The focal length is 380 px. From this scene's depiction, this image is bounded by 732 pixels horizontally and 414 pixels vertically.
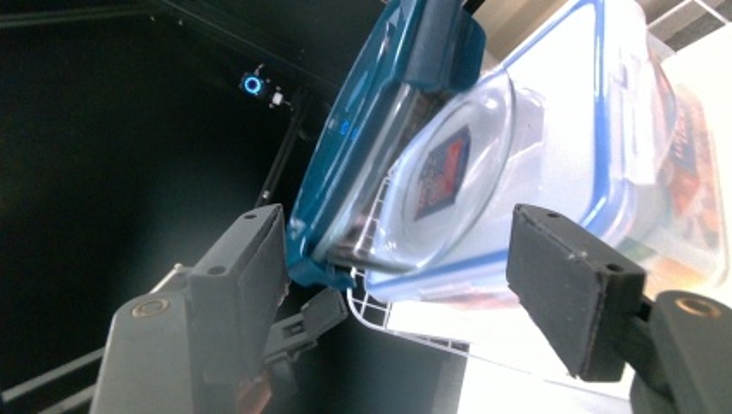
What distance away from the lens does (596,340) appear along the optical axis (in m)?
0.071

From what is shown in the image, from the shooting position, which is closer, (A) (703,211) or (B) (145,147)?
(A) (703,211)

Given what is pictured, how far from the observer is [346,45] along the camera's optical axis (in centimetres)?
143.0

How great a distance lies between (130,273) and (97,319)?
14.3cm

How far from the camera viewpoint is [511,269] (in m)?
0.105

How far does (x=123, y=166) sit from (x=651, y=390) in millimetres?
1377

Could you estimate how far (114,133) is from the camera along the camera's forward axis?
1186 mm

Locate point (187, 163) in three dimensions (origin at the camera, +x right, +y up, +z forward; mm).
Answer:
(-600, 153, 1265)

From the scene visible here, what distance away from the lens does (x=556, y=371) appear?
388 mm

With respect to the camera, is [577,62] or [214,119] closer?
[577,62]

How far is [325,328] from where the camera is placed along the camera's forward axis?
0.823 ft

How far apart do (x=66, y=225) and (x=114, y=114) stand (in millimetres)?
382

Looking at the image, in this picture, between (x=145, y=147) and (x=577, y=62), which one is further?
(x=145, y=147)

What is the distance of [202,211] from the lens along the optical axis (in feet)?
4.055

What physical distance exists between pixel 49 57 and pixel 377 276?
4.720 ft

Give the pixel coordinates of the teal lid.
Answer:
(372, 147)

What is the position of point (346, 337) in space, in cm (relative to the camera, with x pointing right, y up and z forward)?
(-6.2, -44.3, 128.2)

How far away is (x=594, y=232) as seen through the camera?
0.380 ft
